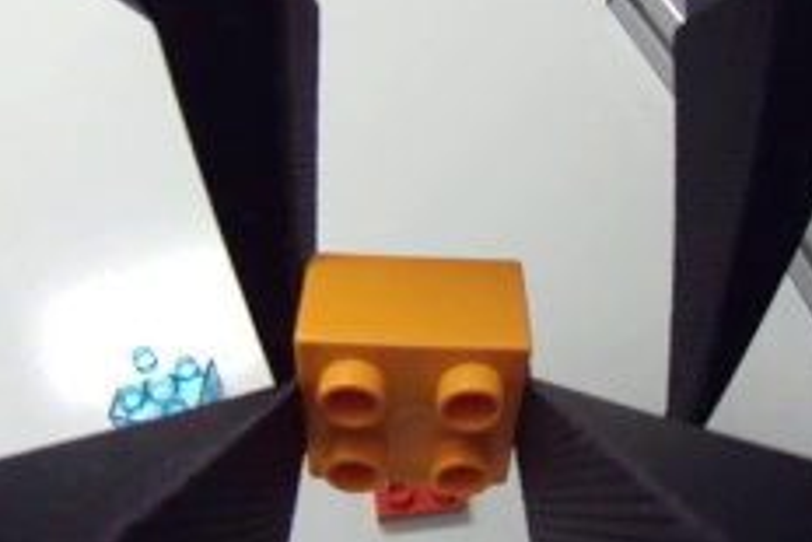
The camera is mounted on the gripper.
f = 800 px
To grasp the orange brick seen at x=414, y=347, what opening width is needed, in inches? Approx. 1.3 inches.
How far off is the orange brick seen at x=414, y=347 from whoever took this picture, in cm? Approx. 10.6 centimeters.
